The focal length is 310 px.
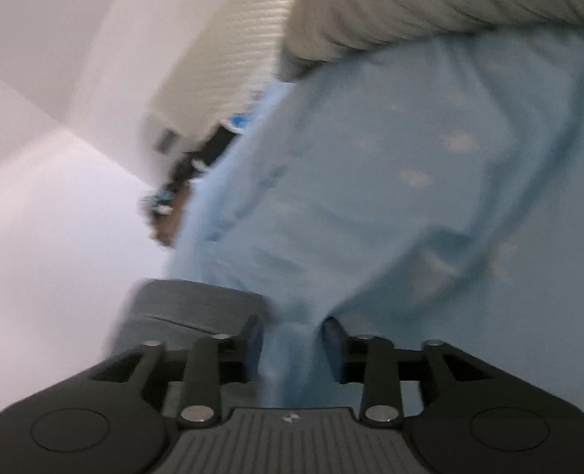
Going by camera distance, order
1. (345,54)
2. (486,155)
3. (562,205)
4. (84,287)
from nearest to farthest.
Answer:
1. (562,205)
2. (486,155)
3. (345,54)
4. (84,287)

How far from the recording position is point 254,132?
42.09 inches

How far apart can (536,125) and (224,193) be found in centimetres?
77.8

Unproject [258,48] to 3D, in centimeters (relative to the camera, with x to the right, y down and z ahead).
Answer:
(-17.6, -98.4, 142.9)

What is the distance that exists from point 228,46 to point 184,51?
11.37 inches

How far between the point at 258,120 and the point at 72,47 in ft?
4.75

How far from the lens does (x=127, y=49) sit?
1.43 m

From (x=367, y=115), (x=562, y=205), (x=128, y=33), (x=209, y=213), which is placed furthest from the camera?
(x=128, y=33)

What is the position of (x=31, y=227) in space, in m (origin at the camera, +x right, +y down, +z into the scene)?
(-1.205, -0.061, 1.097)

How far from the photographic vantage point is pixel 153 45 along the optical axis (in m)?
1.45

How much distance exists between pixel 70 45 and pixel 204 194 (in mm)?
1490

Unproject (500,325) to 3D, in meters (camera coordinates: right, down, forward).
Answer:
(0.114, 0.047, 0.140)

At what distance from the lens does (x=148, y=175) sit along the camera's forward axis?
1.93m

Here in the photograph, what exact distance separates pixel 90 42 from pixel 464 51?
202.0 cm

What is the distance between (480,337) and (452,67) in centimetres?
31.6

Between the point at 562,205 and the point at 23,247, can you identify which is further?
the point at 23,247

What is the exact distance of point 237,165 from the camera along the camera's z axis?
96.4 cm

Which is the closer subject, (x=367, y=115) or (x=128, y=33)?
(x=367, y=115)

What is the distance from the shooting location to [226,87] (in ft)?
5.09

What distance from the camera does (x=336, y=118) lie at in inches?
19.77

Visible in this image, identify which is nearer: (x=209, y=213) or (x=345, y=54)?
(x=345, y=54)

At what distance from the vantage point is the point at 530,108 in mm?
187

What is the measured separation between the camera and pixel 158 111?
1625 millimetres
